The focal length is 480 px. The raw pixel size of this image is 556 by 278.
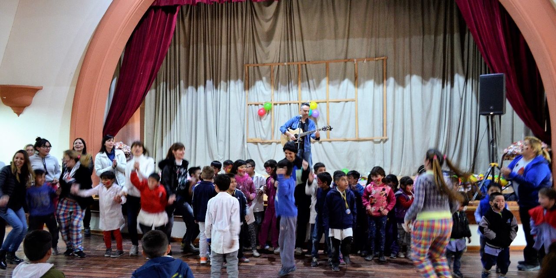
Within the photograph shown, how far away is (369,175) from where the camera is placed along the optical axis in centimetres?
588

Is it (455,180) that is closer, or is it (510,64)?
(455,180)

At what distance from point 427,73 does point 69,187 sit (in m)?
6.24

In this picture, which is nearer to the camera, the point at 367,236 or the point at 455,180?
the point at 455,180

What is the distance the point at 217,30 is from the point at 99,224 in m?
4.90

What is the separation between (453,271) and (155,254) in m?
3.44

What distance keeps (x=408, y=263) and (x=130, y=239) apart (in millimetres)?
3893

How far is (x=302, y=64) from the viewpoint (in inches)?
360

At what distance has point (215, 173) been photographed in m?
6.17

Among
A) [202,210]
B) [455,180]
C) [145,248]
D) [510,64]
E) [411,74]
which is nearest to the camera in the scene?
[145,248]

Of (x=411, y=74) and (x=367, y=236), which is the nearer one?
(x=367, y=236)

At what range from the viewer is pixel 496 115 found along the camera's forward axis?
7.44 meters

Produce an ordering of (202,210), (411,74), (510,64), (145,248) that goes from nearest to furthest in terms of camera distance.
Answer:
(145,248)
(202,210)
(510,64)
(411,74)

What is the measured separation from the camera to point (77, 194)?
5582mm

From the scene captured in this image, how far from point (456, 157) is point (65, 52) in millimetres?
6798

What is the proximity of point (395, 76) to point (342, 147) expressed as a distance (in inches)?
63.8

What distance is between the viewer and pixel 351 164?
891 cm

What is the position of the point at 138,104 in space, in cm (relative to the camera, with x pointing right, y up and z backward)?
(-242, 60, -835)

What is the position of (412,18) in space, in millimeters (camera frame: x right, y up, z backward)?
(2444, 2176, -8695)

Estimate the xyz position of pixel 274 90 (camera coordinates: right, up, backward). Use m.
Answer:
(-0.07, 0.94, -9.26)

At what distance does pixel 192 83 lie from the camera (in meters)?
9.55

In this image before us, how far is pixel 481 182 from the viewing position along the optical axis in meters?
6.80

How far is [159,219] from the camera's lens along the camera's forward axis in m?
5.26
